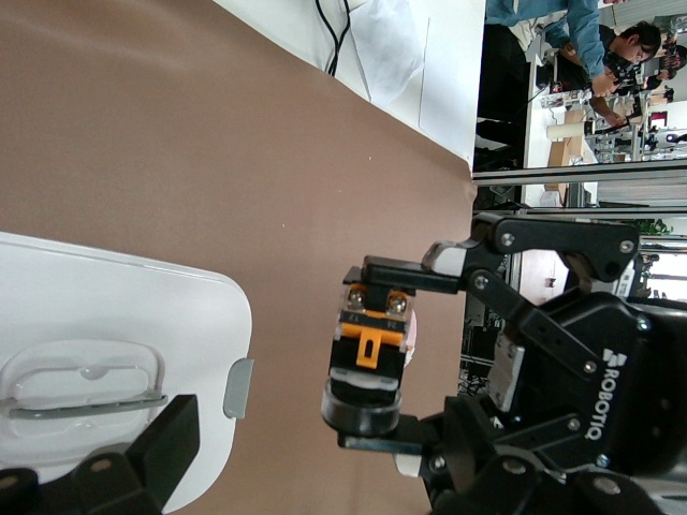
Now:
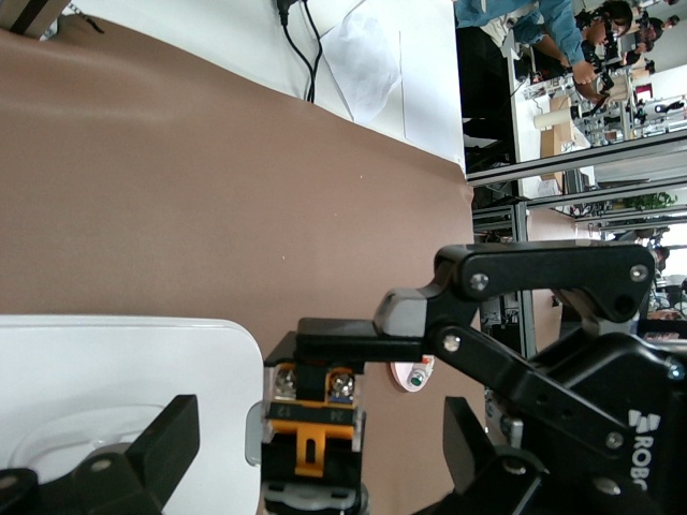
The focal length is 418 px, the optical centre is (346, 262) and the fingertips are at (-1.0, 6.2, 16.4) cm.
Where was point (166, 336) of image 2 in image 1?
[163, 280]
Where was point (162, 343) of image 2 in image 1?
[158, 286]
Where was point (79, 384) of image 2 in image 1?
[74, 313]
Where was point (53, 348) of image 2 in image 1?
[52, 273]
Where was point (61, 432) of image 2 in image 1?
[51, 356]
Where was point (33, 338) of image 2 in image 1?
[35, 260]
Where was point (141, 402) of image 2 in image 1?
[130, 340]
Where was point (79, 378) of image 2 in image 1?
[75, 306]
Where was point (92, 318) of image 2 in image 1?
[94, 250]
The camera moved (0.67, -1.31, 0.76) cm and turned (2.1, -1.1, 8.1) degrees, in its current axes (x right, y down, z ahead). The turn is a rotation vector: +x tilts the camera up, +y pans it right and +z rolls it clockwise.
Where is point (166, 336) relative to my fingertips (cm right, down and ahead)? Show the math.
Same point in image 1: (163, 280)
Lens distortion: small
Corrected for the turn = (163, 280) rotated by (-2.1, 1.1, -8.1) degrees = (177, 320)
Disparity in y = 320 - 336 = -16 px
Pixels from centre = 320 - 262 = 58 px
Depth = (focal length * move down - pixels from centre * move ahead) / disparity = (418 * (-1.31) - 58 * 0.76) / (-16) = (-547.58 - 44.08) / (-16) = -591.66 / (-16) = 37.0 cm
Right of the camera ~ -16.1 cm
Down from the camera ~ 6.6 cm
From the fingertips = (right, down, depth) - fingertips = (-16.1, 6.6, 37.0) - (-1.0, 6.2, 16.4) = (-15.1, 0.4, 20.6) cm
If I closed now, would that point be between the fingertips? no
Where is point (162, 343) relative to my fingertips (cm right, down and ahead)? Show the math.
Same point in image 1: (158, 286)
Lens distortion: small
Corrected for the turn = (158, 286) rotated by (-2.1, 1.1, -8.1) degrees = (173, 327)
Disparity in y = 327 - 343 = -16 px
Pixels from centre = 327 - 262 = 65 px
Depth = (focal length * move down - pixels from centre * move ahead) / disparity = (418 * (-1.31) - 65 * 0.76) / (-16) = (-547.58 - 49.4) / (-16) = -596.98 / (-16) = 37.3 cm
Right of the camera ~ -16.6 cm
Down from the camera ~ 7.4 cm
From the fingertips = (right, down, depth) - fingertips = (-16.6, 7.4, 37.3) - (-1.0, 6.2, 16.4) = (-15.6, 1.2, 20.9) cm
If I closed now, would that point be between the fingertips? no
